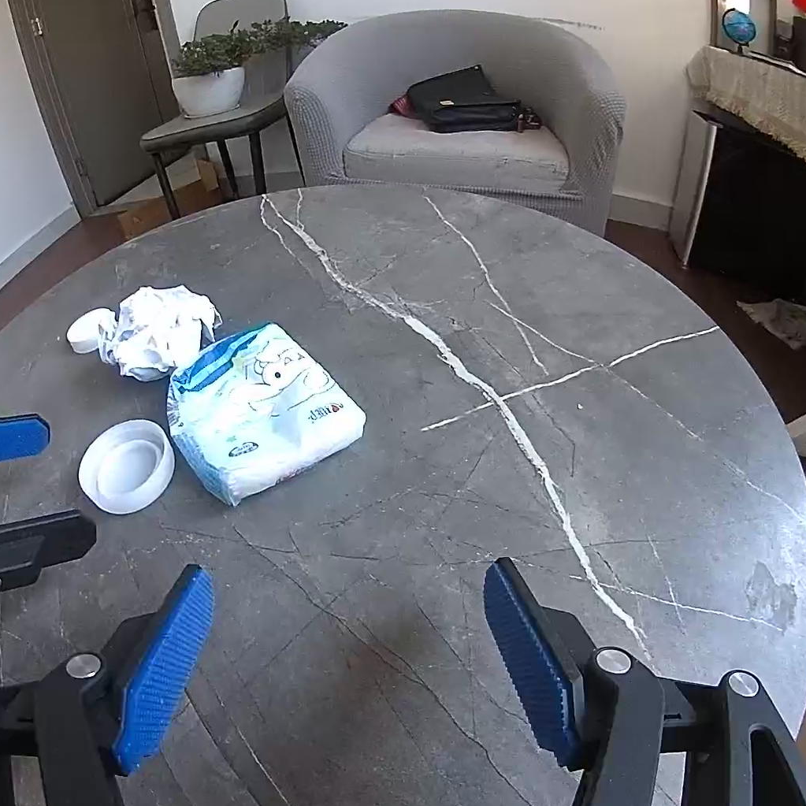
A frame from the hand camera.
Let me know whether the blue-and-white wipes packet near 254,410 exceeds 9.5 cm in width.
No.
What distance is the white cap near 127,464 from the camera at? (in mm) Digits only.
184
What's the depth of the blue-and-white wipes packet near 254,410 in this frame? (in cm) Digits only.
17.7
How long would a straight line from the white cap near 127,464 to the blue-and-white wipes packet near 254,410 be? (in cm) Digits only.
6.0
